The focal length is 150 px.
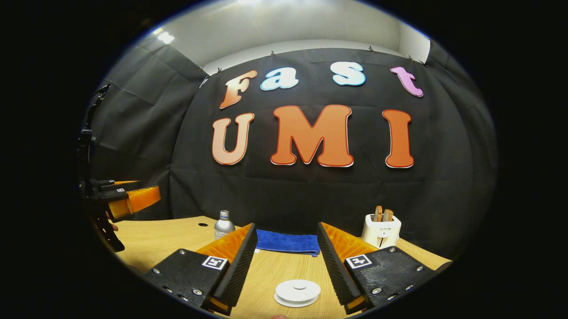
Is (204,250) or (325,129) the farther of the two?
(325,129)

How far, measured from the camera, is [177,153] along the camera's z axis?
0.78 meters

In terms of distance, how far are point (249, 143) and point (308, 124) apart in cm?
27.7

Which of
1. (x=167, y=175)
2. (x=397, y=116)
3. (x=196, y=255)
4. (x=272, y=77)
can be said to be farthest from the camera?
(x=167, y=175)

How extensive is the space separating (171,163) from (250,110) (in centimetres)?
72.5

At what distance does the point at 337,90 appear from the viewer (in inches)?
21.08

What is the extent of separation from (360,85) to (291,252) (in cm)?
84.3

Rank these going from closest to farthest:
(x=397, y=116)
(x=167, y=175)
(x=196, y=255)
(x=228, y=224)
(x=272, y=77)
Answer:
1. (x=196, y=255)
2. (x=228, y=224)
3. (x=397, y=116)
4. (x=272, y=77)
5. (x=167, y=175)

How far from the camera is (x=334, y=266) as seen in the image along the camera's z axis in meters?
0.07

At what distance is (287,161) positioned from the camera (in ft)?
1.86

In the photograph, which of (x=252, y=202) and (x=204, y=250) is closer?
(x=204, y=250)

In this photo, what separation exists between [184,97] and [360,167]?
1.25 meters

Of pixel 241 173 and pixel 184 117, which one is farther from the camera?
pixel 184 117

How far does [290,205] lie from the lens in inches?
21.91

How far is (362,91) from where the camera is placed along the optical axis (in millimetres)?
500

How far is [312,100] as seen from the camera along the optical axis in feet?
1.85

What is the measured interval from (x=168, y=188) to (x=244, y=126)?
28.85 inches

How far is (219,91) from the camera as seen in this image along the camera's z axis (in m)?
0.75

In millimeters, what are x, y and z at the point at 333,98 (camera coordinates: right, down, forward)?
(217, -326, 539)

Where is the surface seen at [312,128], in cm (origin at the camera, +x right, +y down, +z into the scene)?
(11.1, -16.0, 54.9)

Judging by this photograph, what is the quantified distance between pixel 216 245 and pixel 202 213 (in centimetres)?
79.6

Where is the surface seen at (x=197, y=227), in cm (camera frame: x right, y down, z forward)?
(-40.7, 34.0, 50.0)

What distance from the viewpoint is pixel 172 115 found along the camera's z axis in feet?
2.36
